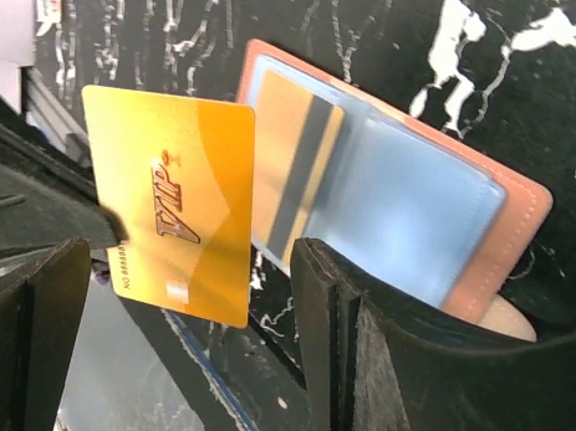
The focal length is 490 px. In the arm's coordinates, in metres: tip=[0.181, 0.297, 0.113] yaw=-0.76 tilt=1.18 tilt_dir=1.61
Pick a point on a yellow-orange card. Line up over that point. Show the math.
Yellow-orange card: at (172, 157)
Where the gripper would land: (217, 240)
Offset right in the image ≈ -0.004 m
Offset up in the image ≈ 0.027 m
Image right, in the arm's axes = (cos(yaw), sin(yaw)) = (cos(-0.76), sin(-0.76)) = (0.725, -0.689)
Image up, in the arm's axes = (-sin(yaw), cos(yaw)) = (0.689, 0.725)
Move = offset right * image right + offset up * image up = -0.004 * (0.725, -0.689) + 0.027 * (0.689, 0.725) = (0.016, 0.022) m
Goal = tip + move = (0.181, 0.297) + (0.016, 0.022) = (0.197, 0.319) m
Distance to move = sqrt(0.016^2 + 0.022^2) = 0.027 m
Lined up before the move (within 0.02 m)? 0.027 >= 0.02, so no
